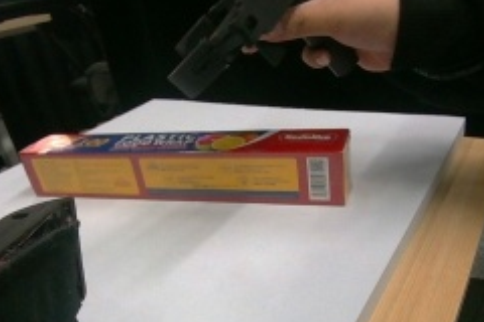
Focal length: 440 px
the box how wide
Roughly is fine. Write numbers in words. Sixty-seven millimetres
